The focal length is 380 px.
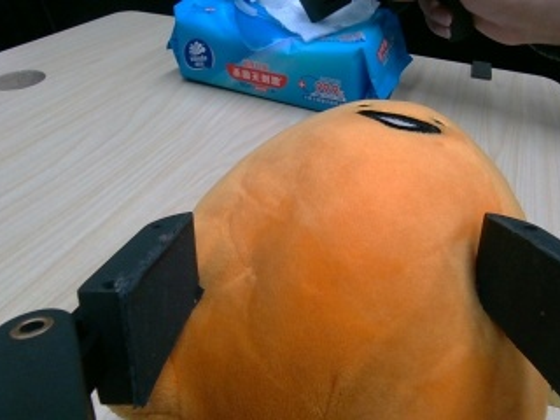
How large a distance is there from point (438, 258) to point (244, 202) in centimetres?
5.1

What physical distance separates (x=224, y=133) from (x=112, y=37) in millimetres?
284

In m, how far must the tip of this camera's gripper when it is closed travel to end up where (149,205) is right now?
0.169

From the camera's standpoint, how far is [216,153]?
11.49 inches

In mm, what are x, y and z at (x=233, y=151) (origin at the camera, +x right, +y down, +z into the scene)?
(-35, -45, 294)

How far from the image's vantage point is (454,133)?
11.5cm

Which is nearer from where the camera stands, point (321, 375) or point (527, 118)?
point (321, 375)

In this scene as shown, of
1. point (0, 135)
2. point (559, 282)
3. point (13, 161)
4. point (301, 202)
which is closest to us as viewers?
point (559, 282)

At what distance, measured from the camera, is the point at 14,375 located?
0.172ft

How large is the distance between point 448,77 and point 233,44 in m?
0.229

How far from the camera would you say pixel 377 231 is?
0.086 m

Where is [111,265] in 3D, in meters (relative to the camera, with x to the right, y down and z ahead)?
(-0.031, 0.010, 0.072)

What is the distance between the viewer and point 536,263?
7.3 cm

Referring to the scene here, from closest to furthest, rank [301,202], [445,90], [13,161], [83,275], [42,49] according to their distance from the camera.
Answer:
[301,202] < [83,275] < [13,161] < [445,90] < [42,49]

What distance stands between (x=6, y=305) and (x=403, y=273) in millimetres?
200

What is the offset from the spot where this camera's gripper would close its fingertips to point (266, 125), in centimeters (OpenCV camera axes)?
(-2.7, -7.9, 21.0)

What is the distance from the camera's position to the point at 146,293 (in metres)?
0.071

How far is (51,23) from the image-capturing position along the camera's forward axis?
4.405 ft

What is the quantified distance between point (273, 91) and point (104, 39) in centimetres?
27.6

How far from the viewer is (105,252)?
0.219 meters

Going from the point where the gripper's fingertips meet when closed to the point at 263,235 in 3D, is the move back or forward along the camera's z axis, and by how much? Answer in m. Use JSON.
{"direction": "back", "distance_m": 0.018}

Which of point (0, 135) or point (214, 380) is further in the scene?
point (0, 135)

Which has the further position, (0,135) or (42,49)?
(42,49)

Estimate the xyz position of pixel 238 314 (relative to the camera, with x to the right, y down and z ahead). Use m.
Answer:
(-0.009, 0.024, 0.089)

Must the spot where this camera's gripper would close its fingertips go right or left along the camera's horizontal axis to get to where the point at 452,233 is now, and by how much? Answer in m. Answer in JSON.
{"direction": "right", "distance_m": 0.026}

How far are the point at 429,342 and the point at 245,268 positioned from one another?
4.5 cm

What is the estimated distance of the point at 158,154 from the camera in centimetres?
29.1
